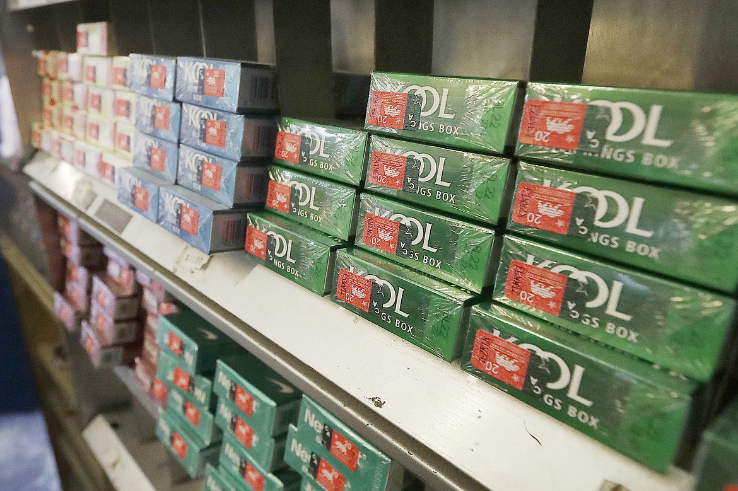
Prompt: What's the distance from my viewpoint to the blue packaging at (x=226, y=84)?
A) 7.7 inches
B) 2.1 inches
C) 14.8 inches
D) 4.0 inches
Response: C)

